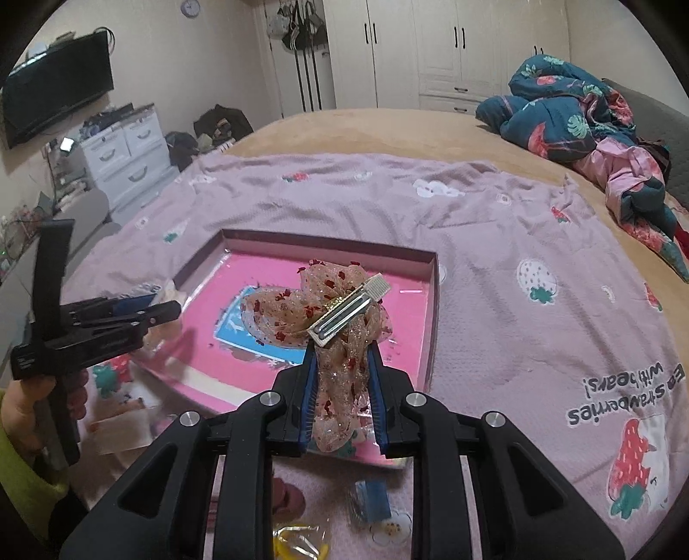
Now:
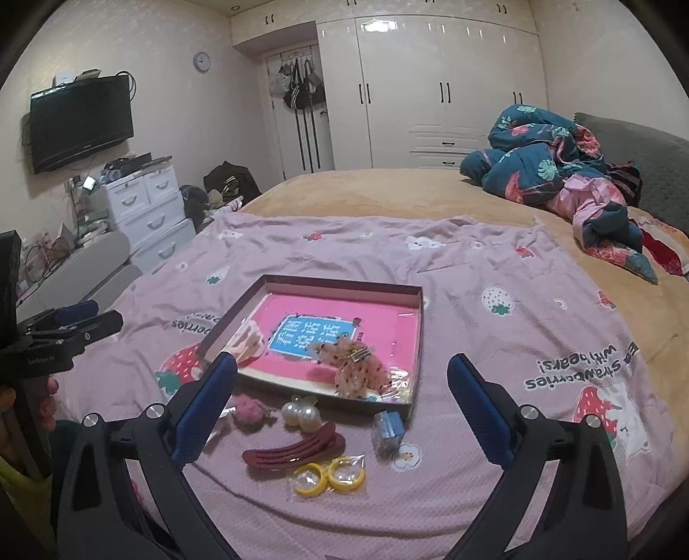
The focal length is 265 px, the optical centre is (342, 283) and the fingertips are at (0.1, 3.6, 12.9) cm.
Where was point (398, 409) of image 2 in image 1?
[382, 477]
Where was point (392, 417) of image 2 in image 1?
[372, 488]
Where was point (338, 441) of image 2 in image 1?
[292, 505]
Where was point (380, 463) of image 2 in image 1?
[353, 534]
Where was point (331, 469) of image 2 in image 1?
[281, 540]
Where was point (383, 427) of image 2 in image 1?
[358, 504]
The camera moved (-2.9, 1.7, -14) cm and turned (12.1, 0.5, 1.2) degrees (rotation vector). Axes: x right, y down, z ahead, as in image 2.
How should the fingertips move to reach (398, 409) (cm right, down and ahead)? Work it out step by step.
Same point in image 1: (382, 477)
Lens distortion: too large to triangulate
Depth ≈ 25.6 cm
Right of the camera ≈ 6.0 cm
Down from the camera ≈ 13.6 cm
From the fingertips = (right, down, depth) - fingertips = (6.0, 13.6, 25.6) - (0.1, 3.6, 12.9) = (5.9, 10.0, 12.7) cm
Would the fingertips close on that exact spot? no
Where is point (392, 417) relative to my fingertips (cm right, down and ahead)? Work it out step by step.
Same point in image 1: (372, 488)
Lens distortion: too large to triangulate
Depth ≈ 23.6 cm
Right of the camera ≈ 5.0 cm
Down from the camera ≈ 13.3 cm
From the fingertips = (right, down, depth) - fingertips = (5.0, 13.3, 23.6) - (0.1, 3.6, 12.9) = (4.9, 9.7, 10.7) cm
Would the fingertips close on that exact spot? no
